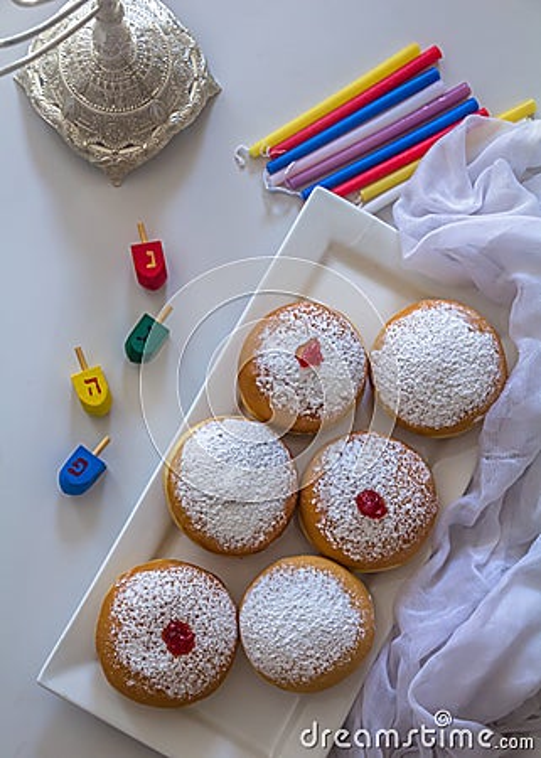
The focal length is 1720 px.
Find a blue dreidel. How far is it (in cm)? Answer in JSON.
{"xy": [81, 469], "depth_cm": 84.4}
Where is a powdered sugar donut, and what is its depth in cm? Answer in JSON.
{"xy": [167, 634], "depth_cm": 80.3}
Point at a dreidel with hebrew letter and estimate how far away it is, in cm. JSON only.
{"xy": [149, 261], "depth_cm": 86.0}
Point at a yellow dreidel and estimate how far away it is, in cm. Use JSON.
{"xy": [91, 388], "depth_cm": 85.2}
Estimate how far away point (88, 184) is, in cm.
88.0
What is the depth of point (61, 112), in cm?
87.4
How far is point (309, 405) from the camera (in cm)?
82.1
